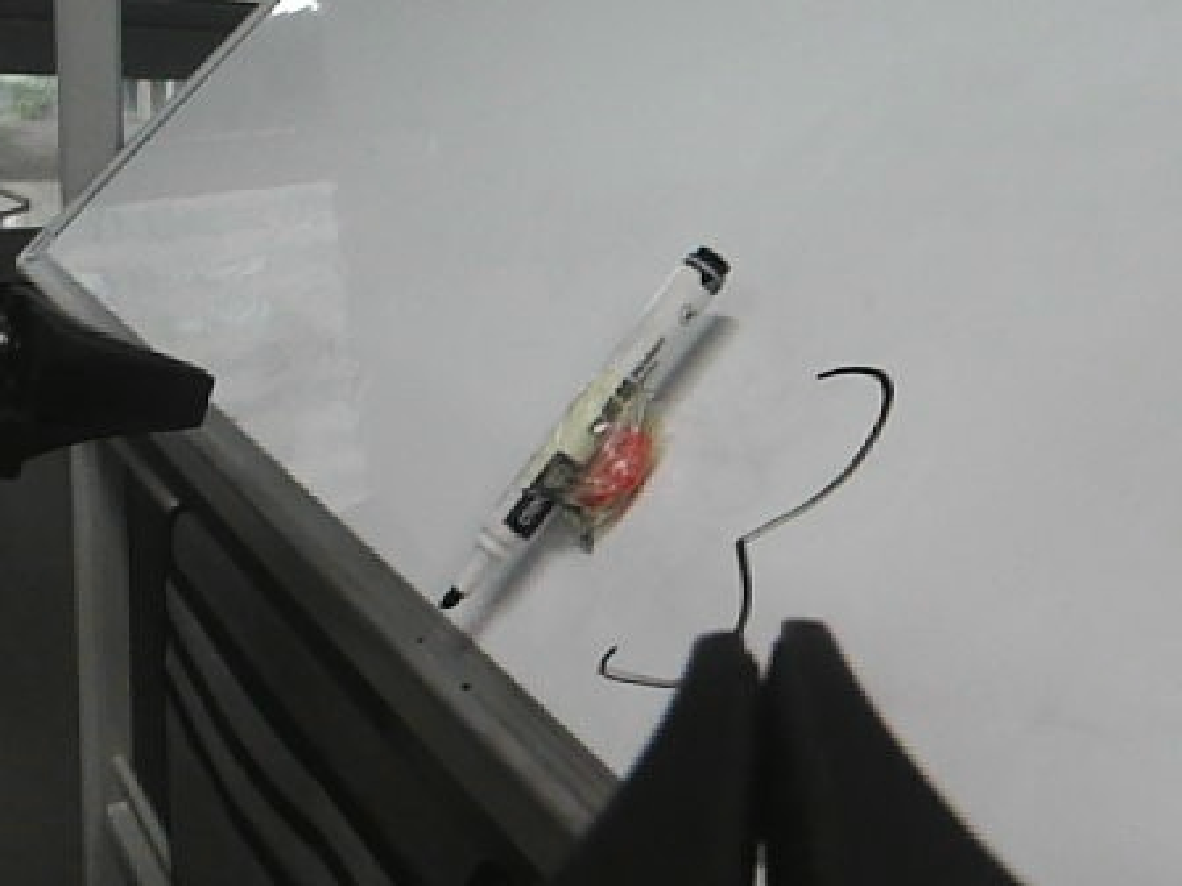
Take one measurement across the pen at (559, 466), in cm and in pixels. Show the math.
Actual size ≈ 13.8 cm
Edge pixels: (451, 608), (721, 256)
Apparent size = sqrt((721 - 451)^2 + (608 - 256)^2) = 444 px
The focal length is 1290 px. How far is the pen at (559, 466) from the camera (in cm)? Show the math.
Depth = focal length * actual size / apparent size = 1290 * 13.8 / 444 = 40.1 cm
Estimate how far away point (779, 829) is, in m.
0.091
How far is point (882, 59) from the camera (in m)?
0.470
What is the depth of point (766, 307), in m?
0.429
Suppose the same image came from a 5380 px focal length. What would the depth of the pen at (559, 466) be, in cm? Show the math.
Depth = focal length * actual size / apparent size = 5380 * 13.8 / 444 = 167.2 cm
